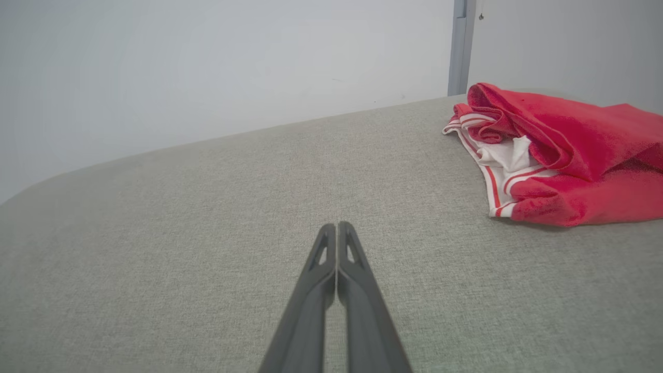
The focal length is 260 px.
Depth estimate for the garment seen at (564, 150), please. ~18.4 cm
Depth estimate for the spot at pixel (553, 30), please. ~60.7 cm
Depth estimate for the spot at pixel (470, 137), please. ~26.6 cm
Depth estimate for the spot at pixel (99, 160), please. ~63.5 cm
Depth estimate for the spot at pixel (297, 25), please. ~52.0 cm
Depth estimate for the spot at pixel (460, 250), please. ~18.5 cm
